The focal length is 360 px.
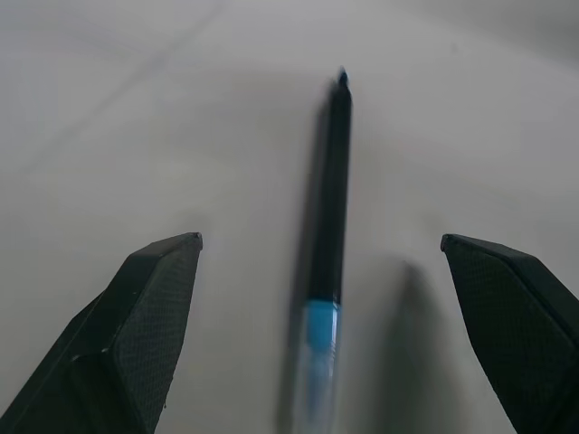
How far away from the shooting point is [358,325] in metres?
0.097

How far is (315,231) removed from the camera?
11.0 cm

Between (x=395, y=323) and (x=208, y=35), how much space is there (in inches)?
5.87

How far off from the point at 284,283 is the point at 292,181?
0.036 metres

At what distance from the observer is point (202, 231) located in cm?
11.0

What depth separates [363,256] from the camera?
10.6cm

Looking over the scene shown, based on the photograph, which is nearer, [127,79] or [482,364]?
[482,364]

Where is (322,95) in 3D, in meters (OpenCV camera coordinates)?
(0.013, -0.049, 0.142)

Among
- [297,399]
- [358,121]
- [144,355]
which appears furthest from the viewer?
[358,121]

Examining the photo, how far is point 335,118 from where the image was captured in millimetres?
130

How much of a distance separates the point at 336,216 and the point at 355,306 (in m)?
0.027

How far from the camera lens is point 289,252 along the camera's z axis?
107 mm

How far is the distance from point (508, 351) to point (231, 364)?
0.062 meters

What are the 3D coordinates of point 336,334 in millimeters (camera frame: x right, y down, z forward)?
(12, 30, 91)

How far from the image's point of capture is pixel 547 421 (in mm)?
62

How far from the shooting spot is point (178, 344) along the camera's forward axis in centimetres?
8.1

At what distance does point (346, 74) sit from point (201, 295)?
0.343 ft

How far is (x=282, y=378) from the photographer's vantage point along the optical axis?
0.088 metres

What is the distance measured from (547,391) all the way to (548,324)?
12 mm

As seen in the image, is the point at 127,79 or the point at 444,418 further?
the point at 127,79

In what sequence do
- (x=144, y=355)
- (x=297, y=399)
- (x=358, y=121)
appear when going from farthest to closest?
(x=358, y=121) → (x=297, y=399) → (x=144, y=355)

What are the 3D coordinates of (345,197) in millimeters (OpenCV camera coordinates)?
(18, -6, 114)

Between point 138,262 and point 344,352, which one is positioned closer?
point 138,262
